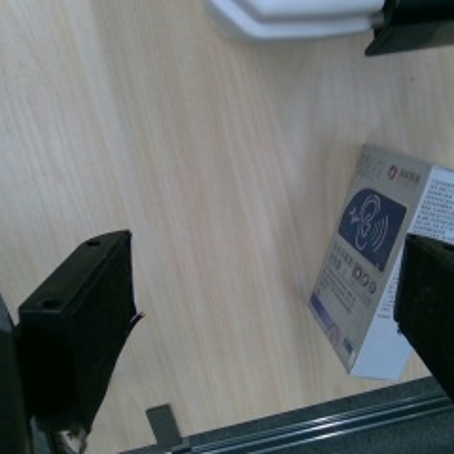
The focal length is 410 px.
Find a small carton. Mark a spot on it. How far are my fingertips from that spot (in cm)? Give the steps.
Where the fingertips would meet: at (257, 250), depth ≈ 11.2 cm
Small carton: at (409, 195), depth ≈ 22.9 cm
Forward = object depth - fingertip depth = 22.9 - 11.2 = 11.7 cm
Right of the fingertips ≈ 9.5 cm
Down from the fingertips ≈ -2.4 cm
Total distance = √(forward² + right² + down²) = √(11.7² + 9.5² + (-2.4)²) = 15.3 cm
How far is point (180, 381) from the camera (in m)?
0.346
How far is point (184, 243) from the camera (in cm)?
30.5
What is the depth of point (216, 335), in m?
0.335
